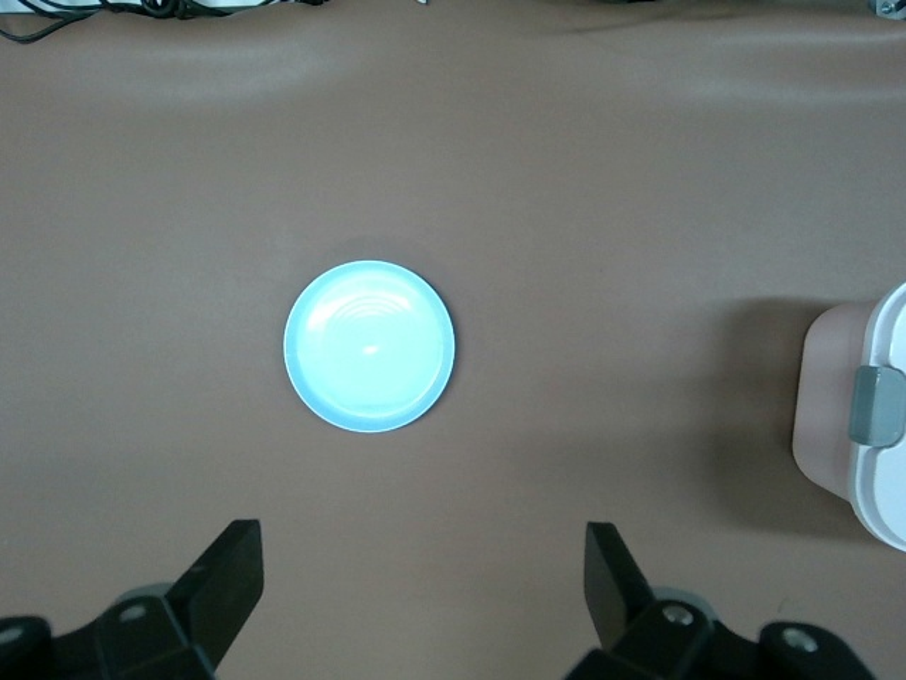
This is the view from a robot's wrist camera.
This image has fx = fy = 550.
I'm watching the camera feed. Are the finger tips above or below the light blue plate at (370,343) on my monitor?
The finger tips appear below the light blue plate at (370,343) in the picture.

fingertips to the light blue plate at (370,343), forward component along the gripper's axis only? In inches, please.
The light blue plate at (370,343): 17.3 in.

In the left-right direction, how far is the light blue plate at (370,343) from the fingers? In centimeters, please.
Just about 8.6 cm to the left.

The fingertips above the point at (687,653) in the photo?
Yes.

